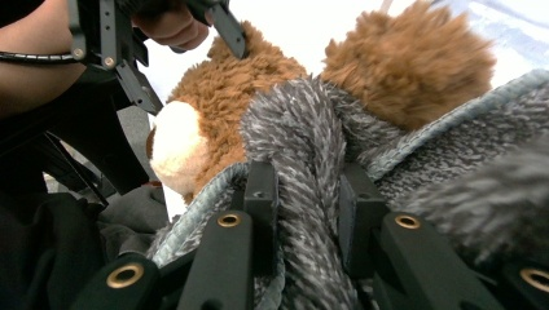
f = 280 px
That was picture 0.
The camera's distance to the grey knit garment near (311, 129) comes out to 9 centimeters.
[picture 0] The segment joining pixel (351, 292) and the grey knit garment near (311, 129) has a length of 5 centimeters.
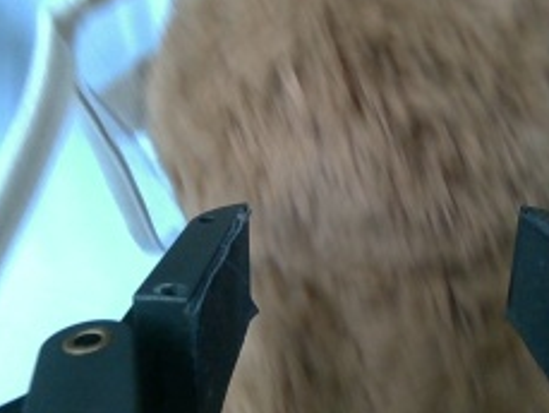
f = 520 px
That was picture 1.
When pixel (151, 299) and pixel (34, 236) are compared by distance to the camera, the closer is pixel (151, 299).
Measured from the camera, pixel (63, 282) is 33 centimeters away.
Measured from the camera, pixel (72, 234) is 35 centimeters away.
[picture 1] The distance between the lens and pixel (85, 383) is 6 centimeters.
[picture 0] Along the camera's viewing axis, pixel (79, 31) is 18 centimeters out.
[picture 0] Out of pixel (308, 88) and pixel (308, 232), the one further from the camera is pixel (308, 88).
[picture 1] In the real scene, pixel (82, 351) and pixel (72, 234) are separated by 30 centimeters, point to point.
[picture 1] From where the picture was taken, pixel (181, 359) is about 7 centimeters away.
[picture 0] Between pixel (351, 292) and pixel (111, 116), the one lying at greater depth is pixel (111, 116).
